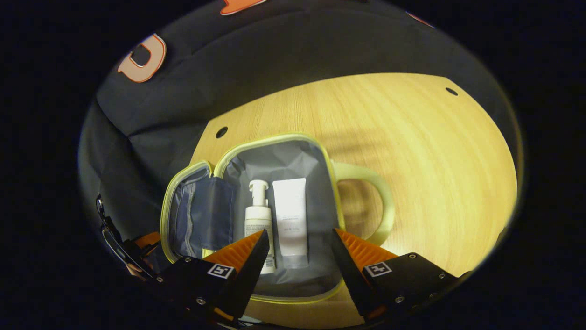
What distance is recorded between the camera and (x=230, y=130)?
433 millimetres

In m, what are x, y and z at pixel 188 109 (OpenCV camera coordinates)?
(-0.379, -0.228, 0.409)

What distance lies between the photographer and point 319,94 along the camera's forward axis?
0.381 metres

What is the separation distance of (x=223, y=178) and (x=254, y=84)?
33.2 centimetres

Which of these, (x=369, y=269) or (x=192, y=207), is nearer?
(x=369, y=269)

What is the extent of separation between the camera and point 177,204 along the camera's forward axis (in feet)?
0.961

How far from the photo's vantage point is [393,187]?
20.6 cm

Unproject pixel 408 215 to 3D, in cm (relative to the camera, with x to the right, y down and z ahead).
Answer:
(18.3, 9.0, 17.4)

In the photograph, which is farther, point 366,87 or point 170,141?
point 170,141

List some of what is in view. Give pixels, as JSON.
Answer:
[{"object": "suitcase", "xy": [295, 285]}]

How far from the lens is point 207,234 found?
7.35 inches

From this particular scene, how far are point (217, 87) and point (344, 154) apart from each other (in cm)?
42.3

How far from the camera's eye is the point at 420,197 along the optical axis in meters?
0.178

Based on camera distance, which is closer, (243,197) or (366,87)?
(243,197)

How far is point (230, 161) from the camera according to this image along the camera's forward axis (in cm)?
27.2

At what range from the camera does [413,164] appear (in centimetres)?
20.9

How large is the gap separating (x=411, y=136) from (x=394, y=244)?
0.238 meters

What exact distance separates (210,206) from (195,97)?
0.409m
